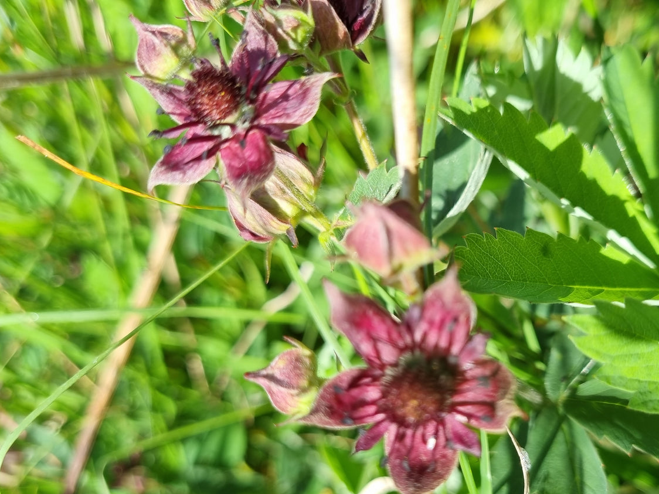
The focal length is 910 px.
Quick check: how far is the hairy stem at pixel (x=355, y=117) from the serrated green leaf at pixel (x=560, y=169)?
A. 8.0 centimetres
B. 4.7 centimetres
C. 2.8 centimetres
B. 4.7 centimetres
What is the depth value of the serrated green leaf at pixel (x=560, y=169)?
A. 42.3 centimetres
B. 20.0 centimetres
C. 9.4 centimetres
B. 20.0 centimetres
